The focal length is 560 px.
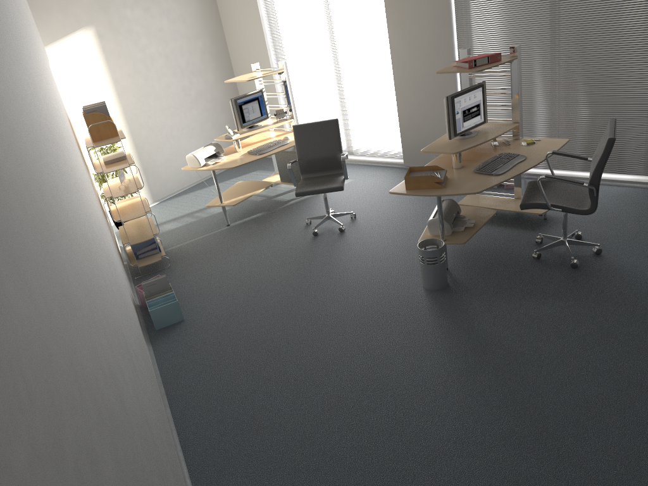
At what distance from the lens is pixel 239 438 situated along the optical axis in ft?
11.2

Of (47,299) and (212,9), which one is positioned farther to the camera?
(212,9)

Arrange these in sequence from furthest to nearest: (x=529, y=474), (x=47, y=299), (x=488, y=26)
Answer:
1. (x=488, y=26)
2. (x=529, y=474)
3. (x=47, y=299)

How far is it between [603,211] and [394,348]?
2.64 metres

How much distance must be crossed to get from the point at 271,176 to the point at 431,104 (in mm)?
2255

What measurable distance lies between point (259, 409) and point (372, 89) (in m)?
4.68

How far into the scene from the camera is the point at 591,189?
4.11m

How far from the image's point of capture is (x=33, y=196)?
1.41m

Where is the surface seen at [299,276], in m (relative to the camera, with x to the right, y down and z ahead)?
(-0.23, 0.30, 5.11)

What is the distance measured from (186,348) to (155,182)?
12.6 ft

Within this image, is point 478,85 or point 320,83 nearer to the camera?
point 478,85

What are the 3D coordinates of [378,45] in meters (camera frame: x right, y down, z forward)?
(0.65, -2.36, 6.72)

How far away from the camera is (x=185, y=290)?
526 cm

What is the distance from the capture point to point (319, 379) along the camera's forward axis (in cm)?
377

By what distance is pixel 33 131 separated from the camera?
76.8 inches

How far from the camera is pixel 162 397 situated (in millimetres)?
3858

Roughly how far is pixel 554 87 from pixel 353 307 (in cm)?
318

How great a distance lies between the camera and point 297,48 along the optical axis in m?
7.50

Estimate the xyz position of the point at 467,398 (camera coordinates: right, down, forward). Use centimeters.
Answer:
(86, 94, 337)

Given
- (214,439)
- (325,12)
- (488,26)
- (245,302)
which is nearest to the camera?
(214,439)

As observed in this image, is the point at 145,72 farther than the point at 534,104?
Yes

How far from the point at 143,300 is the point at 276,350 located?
5.21ft

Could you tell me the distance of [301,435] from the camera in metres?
3.35
